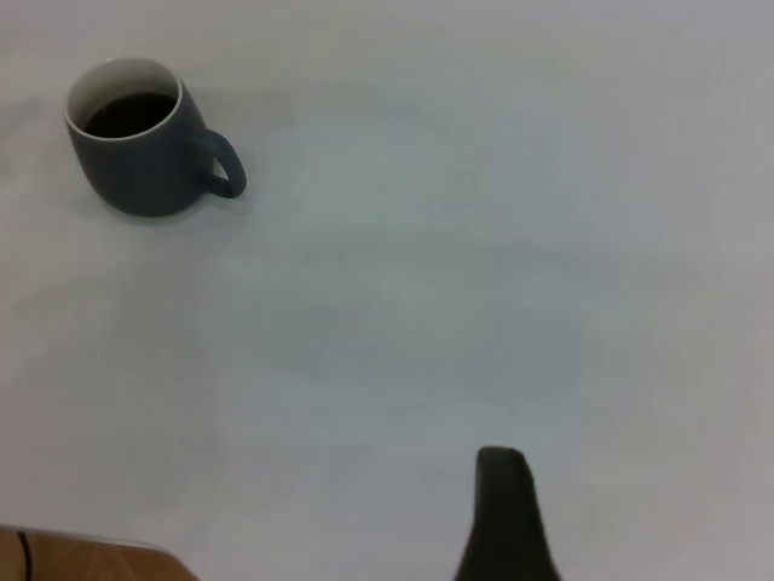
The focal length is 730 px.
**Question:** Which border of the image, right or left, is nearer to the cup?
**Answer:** left

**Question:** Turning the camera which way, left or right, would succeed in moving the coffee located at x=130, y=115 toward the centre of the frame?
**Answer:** left

